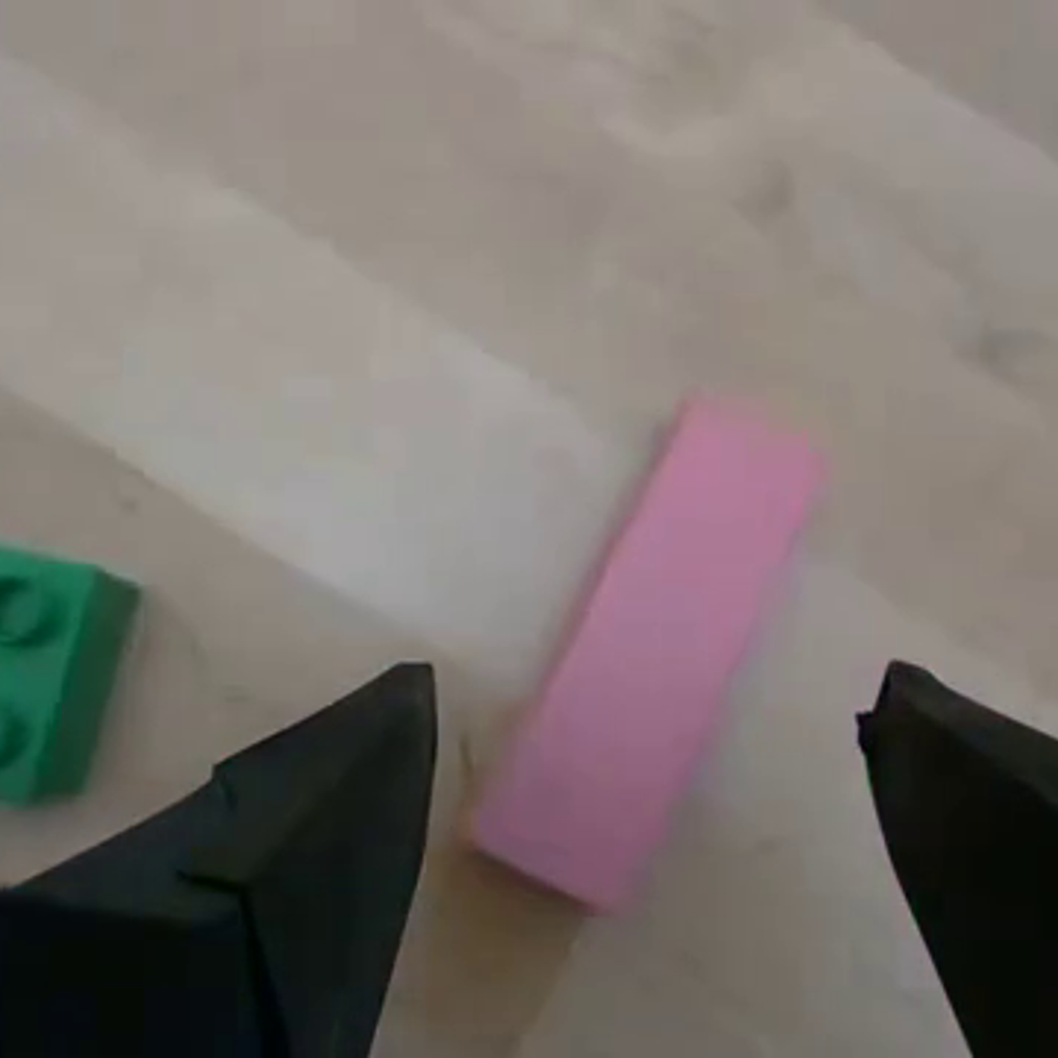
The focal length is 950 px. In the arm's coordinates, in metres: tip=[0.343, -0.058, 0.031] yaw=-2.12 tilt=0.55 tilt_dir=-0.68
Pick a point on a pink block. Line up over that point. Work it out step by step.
Pink block: pixel (653, 653)
Going straight down, the gripper lands at: (621, 701)
Error right in the picture: about 0.006 m
Error up in the picture: about 0.007 m
Picture right, in the arm's axes = (cos(yaw), sin(yaw)) = (cos(-2.12), sin(-2.12)) = (-0.522, -0.853)
Picture up, in the arm's axes = (-sin(yaw), cos(yaw)) = (0.853, -0.522)
Move = error right * picture right + error up * picture up = 0.006 * (-0.522, -0.853) + 0.007 * (0.853, -0.522) = (0.003, -0.009) m
Target = tip + move = (0.343, -0.058) + (0.003, -0.009) = (0.346, -0.067) m
Length of the move = sqrt(0.003^2 + (-0.009)^2) = 0.009 m
Lined up to begin with (within 0.02 m)? 0.009 < 0.02, so yes
